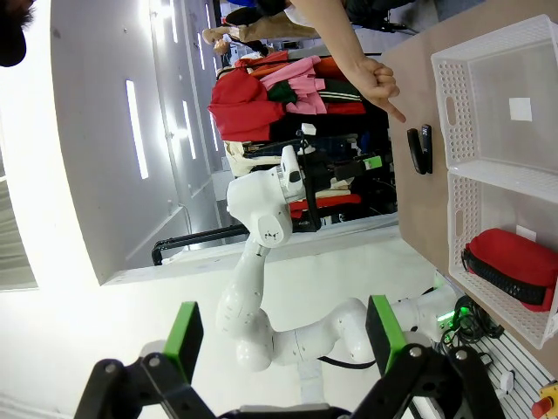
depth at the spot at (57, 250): 1.85 m.
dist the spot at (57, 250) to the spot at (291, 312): 1.72 m.
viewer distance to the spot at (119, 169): 2.48 m.
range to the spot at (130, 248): 2.47 m.
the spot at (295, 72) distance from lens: 1.65 m.
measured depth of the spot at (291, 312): 2.10 m.
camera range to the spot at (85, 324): 1.99 m.
